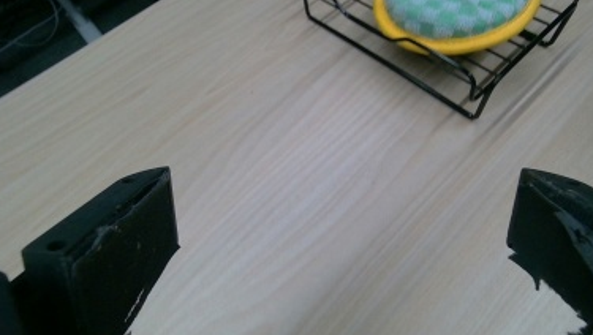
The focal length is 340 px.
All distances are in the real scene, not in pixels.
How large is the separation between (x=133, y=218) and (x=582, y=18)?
39.4cm

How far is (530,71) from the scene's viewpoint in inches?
10.85

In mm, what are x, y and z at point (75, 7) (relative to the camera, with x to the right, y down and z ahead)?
(-940, -683, 1474)

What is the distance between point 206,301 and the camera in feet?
0.757

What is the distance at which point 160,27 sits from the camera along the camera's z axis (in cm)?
38.2

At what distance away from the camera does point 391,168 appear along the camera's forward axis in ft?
0.834

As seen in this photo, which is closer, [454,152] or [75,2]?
[454,152]

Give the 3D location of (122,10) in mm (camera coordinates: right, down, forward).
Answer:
(-749, -679, 1488)

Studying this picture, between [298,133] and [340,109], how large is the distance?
4.2cm

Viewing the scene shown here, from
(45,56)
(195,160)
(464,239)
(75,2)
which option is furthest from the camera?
(75,2)

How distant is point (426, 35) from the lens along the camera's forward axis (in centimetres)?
24.4

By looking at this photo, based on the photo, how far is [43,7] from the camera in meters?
1.603

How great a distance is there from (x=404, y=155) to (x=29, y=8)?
1.995 meters

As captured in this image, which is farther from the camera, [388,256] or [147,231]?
[388,256]

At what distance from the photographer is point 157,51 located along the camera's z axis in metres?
0.363

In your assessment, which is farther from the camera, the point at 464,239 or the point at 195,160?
the point at 195,160

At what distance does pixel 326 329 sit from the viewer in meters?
0.211

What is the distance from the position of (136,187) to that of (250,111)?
0.754ft

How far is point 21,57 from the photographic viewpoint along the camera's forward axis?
1.476 meters

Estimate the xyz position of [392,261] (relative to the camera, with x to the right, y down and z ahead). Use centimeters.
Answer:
(6.3, 6.1, 22.2)

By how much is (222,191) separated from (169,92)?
4.97 inches

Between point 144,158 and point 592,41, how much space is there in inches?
15.57

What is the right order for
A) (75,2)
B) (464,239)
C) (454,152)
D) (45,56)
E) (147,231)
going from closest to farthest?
(147,231), (464,239), (454,152), (45,56), (75,2)
